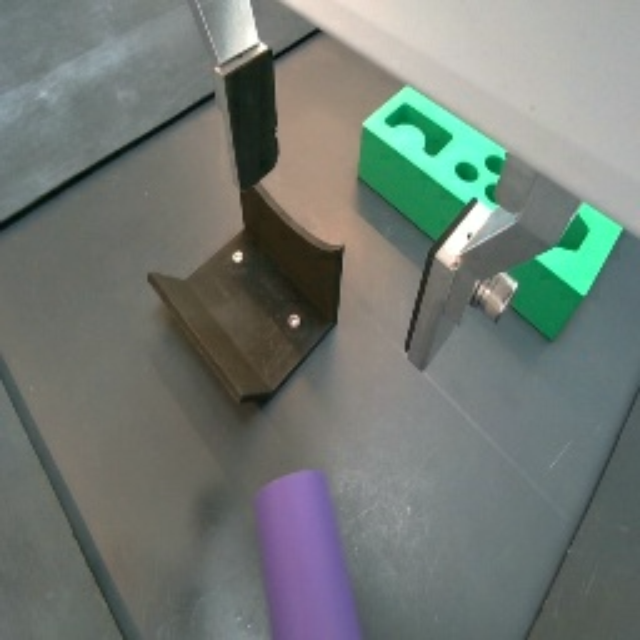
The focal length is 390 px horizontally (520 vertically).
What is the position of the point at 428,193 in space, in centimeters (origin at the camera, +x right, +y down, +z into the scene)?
(10.9, -8.9, 36.7)

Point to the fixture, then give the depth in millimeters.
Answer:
(253,306), 341 millimeters

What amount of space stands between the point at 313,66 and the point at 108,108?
0.852ft

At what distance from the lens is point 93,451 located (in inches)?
11.42

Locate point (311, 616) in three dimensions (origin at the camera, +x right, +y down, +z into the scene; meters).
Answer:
(-0.001, 0.122, 0.212)

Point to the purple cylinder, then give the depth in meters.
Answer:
(306,556), 0.222 meters

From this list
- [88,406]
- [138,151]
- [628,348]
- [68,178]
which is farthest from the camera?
[138,151]

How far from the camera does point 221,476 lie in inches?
11.17

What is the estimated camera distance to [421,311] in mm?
129

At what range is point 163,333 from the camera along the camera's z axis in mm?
336

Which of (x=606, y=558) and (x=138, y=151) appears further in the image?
(x=138, y=151)

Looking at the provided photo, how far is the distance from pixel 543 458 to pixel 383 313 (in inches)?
5.91

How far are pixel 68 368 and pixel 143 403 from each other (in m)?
0.072

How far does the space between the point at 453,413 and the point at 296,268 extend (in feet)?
0.514

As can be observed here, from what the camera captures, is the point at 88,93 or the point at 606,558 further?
the point at 88,93

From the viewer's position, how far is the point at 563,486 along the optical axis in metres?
0.284

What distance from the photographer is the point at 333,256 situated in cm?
28.8

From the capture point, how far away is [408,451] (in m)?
0.294

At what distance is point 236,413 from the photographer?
1.000ft
